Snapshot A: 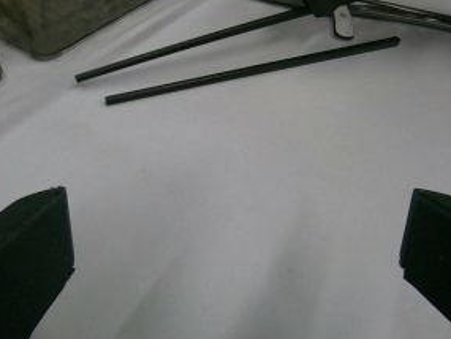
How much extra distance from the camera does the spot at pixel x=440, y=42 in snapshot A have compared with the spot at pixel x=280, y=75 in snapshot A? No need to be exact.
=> 67 millimetres
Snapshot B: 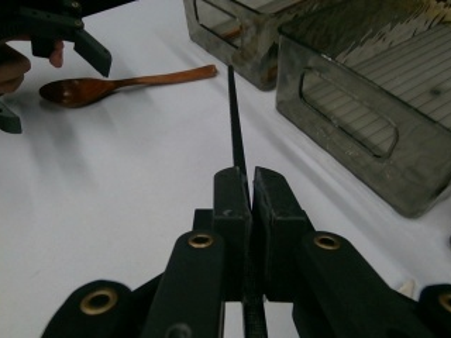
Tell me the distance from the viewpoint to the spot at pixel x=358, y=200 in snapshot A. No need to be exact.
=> 177 millimetres
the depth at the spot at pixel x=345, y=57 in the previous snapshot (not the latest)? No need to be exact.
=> 264 millimetres
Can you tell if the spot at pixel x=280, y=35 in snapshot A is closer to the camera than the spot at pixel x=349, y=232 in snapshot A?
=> no
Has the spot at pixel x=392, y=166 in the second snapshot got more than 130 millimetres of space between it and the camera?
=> yes
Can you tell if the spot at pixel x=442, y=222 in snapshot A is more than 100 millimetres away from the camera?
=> no
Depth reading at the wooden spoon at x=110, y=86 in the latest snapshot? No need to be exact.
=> 315 millimetres
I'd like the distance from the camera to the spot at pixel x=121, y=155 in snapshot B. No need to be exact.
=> 268 millimetres
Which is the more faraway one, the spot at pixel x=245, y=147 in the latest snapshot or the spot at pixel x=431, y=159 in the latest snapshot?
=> the spot at pixel x=245, y=147 in the latest snapshot
